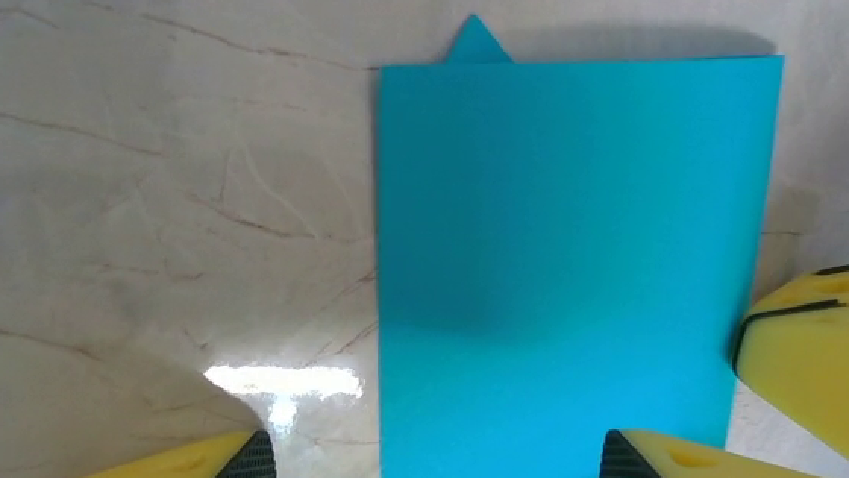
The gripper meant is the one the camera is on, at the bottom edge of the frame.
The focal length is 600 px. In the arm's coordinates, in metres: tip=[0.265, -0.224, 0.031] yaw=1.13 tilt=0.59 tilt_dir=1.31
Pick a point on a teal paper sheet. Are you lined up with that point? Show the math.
Teal paper sheet: at (572, 207)
Where the gripper would land: (390, 413)
Gap right in the picture ≈ 0.037 m
Gap up in the picture ≈ 0.032 m
Picture right, in the arm's axes = (cos(yaw), sin(yaw)) = (cos(1.13), sin(1.13)) = (0.427, 0.904)
Picture up, in the arm's axes = (-sin(yaw), cos(yaw)) = (-0.904, 0.427)
Move = gap right × picture right + gap up × picture up = 0.037 × (0.427, 0.904) + 0.032 × (-0.904, 0.427) = (-0.013, 0.047) m
Goal = tip + move = (0.265, -0.224) + (-0.013, 0.047) = (0.252, -0.177) m
Length of the move = √((-0.013)² + 0.047²) = 0.049 m
Lined up (within 0.02 m)? 0.049 ≥ 0.02, so no
